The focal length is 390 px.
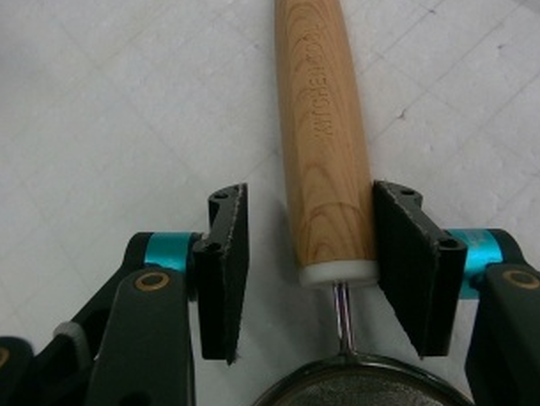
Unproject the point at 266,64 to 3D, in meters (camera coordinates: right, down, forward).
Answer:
(-0.001, -0.048, 0.133)

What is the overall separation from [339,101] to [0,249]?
123 millimetres

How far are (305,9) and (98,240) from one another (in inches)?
3.83

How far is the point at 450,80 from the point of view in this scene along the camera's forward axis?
117mm

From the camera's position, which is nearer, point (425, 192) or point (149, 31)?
point (425, 192)

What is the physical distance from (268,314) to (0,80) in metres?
0.147

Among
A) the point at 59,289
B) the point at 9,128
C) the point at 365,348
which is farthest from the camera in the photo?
the point at 9,128

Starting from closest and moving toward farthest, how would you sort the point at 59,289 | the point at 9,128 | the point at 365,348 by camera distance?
the point at 365,348, the point at 59,289, the point at 9,128

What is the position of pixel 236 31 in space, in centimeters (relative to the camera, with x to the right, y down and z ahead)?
(-1.2, -6.3, 14.0)

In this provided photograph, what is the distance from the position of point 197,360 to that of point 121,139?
0.262 ft

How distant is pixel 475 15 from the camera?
0.122m

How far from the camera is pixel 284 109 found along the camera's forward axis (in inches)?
4.07

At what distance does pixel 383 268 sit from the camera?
0.273ft

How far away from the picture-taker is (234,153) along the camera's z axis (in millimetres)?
124

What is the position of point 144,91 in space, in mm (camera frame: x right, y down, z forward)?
(-46, -41, 140)

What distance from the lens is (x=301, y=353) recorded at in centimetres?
10.1

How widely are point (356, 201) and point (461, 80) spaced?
60 millimetres

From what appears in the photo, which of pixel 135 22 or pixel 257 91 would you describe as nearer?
pixel 257 91

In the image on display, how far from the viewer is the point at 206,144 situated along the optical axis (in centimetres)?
12.8

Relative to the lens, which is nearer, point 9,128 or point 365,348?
point 365,348

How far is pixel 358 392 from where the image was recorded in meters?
0.082

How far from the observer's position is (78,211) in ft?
0.426

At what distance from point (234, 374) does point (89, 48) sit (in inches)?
5.30
